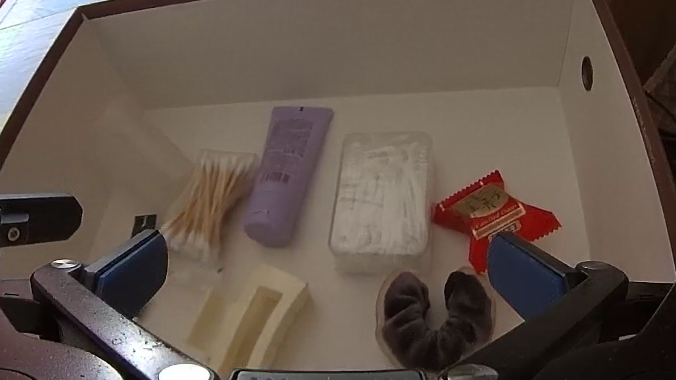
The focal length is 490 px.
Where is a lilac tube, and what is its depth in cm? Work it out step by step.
Pixel: (290, 150)
Opposite edges: (260, 164), (309, 181)
Span in the image = sqrt((309 - 260)**2 + (181 - 164)**2) = 52 px
Physical span ~ 3.3 cm
Depth = focal length * physical span / span in the image = 490 * 3.3 / 52 = 31.1 cm
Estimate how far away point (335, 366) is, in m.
0.24
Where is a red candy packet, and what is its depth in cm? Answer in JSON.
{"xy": [480, 209], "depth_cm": 25.0}
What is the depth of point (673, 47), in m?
0.65
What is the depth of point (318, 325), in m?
0.26
